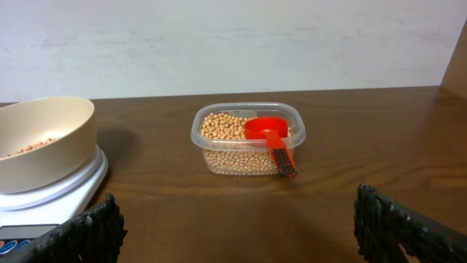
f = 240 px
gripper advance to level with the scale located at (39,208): 5.7 inches.
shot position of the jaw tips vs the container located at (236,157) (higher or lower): Lower.
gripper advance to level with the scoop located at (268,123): 10.4 inches.
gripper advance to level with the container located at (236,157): 8.1 inches.
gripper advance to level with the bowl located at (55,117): 10.8 inches.
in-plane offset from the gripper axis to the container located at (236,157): Right by 0.2 inches; down by 3.8 inches.
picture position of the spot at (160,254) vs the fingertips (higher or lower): Lower.
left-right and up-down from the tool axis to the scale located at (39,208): Left by 9.2 inches; down by 5.2 inches.
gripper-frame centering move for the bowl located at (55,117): Left by 11.1 inches; down by 2.6 inches.
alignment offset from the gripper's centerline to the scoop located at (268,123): Right by 2.2 inches; down by 2.8 inches.
